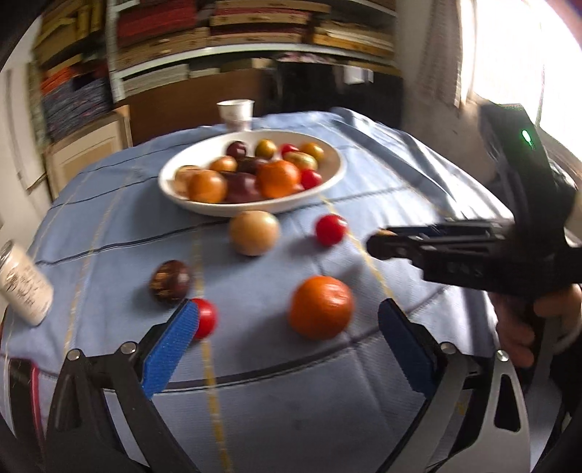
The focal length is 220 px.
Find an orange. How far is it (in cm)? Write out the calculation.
Position in the image: (322, 307)
Edge pixels: (291, 298), (351, 318)
Apparent span = sqrt((351 - 291)^2 + (318 - 298)^2) = 63 px
Physical span: about 4.1 cm
Distance = focal length * physical span / apparent span = 220 * 4.1 / 63 = 14.3 cm
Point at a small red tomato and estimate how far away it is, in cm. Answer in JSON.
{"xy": [206, 317], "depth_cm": 14.0}
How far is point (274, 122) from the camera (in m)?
0.531
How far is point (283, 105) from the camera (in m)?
1.104
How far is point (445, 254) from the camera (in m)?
0.094
